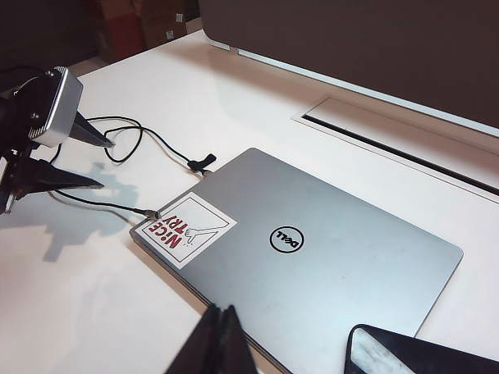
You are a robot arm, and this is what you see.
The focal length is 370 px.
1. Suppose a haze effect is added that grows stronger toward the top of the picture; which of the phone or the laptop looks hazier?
the laptop
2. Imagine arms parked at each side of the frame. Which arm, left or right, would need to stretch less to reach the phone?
right
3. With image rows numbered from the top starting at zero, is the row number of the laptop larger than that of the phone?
no
